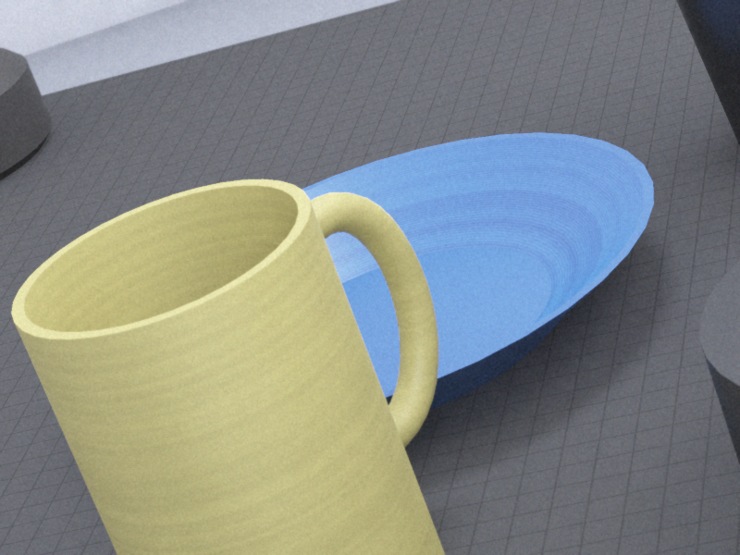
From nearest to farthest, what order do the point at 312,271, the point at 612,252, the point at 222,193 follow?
the point at 312,271, the point at 222,193, the point at 612,252

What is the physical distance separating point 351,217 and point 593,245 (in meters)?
0.130

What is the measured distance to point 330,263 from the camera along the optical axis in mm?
575

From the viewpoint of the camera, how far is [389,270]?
2.062 feet

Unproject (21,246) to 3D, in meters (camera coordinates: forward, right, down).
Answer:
(0.917, -0.127, -0.011)

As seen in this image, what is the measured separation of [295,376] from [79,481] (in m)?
0.185

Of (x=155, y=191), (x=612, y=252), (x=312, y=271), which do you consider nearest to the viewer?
(x=312, y=271)

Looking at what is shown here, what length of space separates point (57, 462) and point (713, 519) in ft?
0.750

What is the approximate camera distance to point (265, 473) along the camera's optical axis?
55.9 cm

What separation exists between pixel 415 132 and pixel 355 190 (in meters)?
0.092

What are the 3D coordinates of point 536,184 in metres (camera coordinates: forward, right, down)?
(0.768, 0.051, -0.028)

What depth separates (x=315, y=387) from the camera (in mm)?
562

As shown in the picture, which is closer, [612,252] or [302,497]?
[302,497]

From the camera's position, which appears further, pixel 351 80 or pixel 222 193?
pixel 351 80

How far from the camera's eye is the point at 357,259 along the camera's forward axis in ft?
2.573

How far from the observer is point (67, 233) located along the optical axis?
2.994 feet

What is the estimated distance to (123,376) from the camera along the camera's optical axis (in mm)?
549

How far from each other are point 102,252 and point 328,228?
0.180 ft

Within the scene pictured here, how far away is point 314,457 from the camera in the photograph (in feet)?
1.850

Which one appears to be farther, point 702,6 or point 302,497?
point 702,6

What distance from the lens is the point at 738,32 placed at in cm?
73.7

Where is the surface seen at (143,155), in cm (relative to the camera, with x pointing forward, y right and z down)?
(96.1, -8.7, -4.7)
